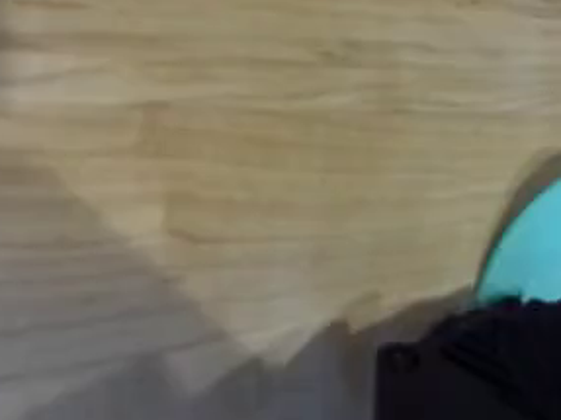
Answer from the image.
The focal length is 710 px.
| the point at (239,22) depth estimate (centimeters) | 14 |
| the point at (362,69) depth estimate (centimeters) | 17 |
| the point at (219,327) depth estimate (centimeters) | 14 |
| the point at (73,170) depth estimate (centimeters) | 12 |
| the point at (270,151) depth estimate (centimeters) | 15 |
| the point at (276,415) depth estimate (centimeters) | 15 |
